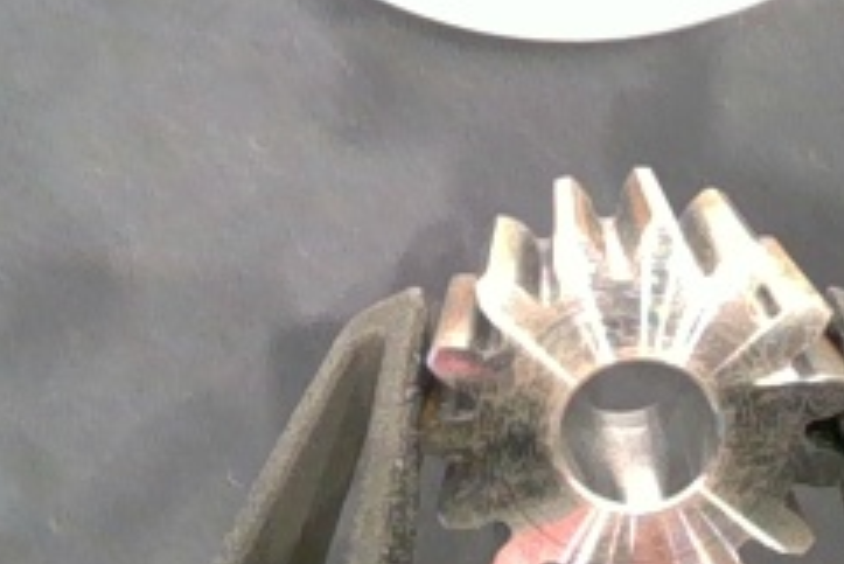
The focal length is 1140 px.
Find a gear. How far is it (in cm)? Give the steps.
Pixel: (614, 446)
Edges: (435, 339), (803, 453)
Apparent span = sqrt((803 - 435)**2 + (453 - 339)**2) = 385 px
Actual span ~ 3.7 cm
Depth = focal length * actual span / apparent span = 1140 * 3.7 / 385 = 11.0 cm
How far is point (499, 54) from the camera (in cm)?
18.1
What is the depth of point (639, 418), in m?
0.116
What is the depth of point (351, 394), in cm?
10.5
